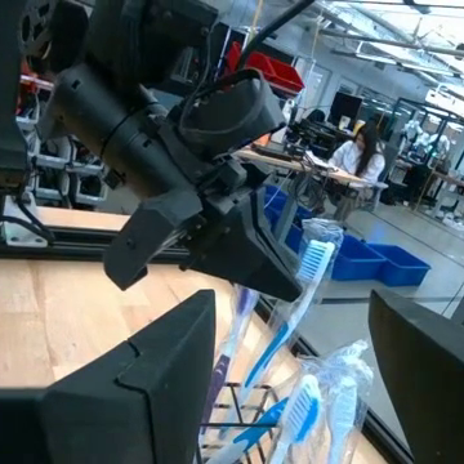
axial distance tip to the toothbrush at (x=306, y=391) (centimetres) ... 6.9
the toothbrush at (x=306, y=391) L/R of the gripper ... right
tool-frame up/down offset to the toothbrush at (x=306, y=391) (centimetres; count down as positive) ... 8.9
